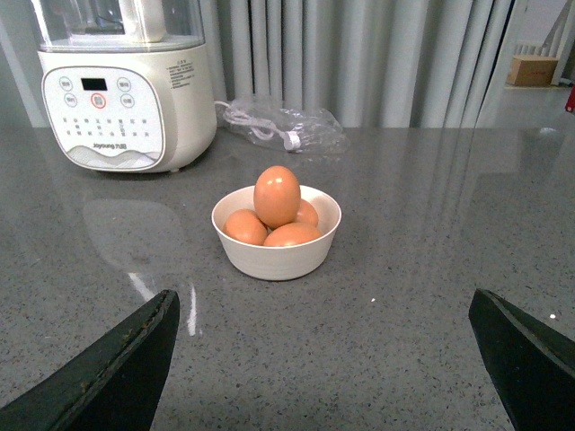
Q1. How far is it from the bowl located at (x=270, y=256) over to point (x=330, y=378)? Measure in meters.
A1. 0.102 meters

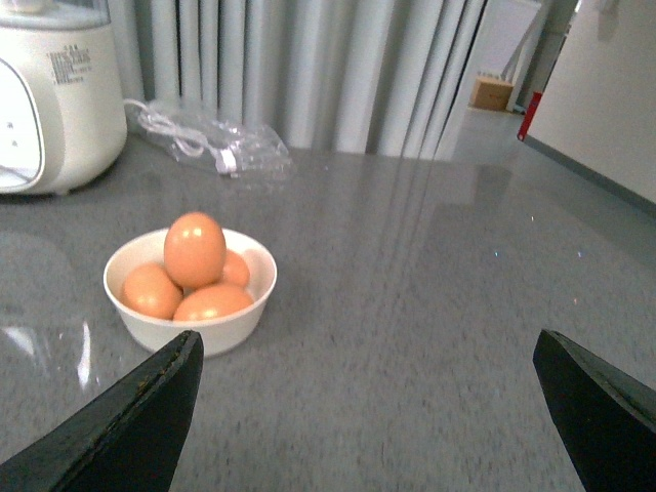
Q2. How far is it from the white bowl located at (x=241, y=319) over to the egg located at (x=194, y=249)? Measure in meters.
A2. 0.057 meters

